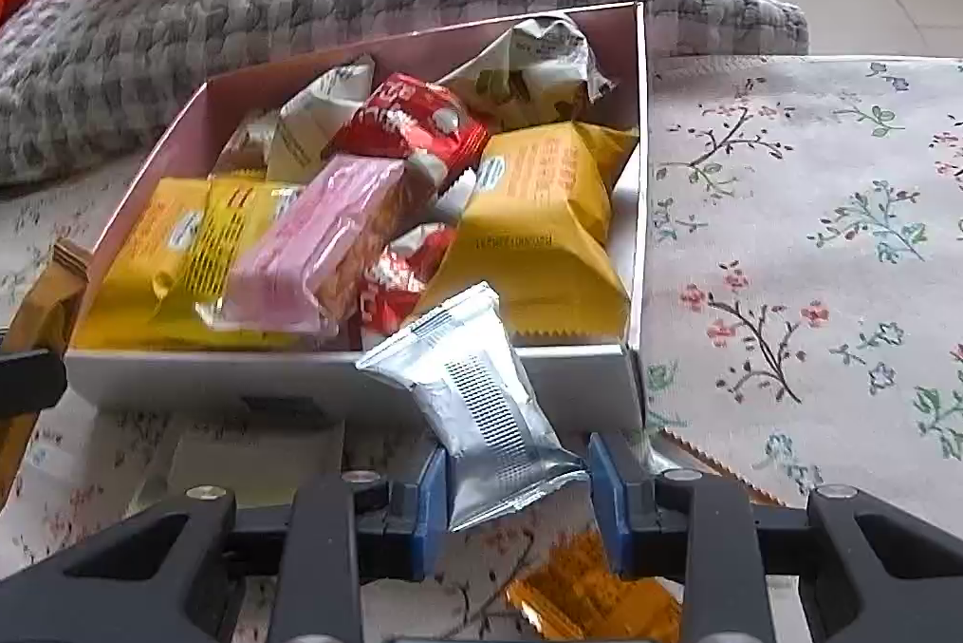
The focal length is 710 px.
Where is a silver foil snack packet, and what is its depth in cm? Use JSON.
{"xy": [474, 398], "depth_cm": 13.6}
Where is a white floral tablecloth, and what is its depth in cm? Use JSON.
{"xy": [953, 255], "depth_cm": 24.2}
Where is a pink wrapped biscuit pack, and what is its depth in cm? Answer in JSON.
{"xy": [327, 236], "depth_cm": 22.8}
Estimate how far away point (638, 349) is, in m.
0.189
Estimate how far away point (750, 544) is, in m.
0.077
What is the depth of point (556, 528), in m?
0.209
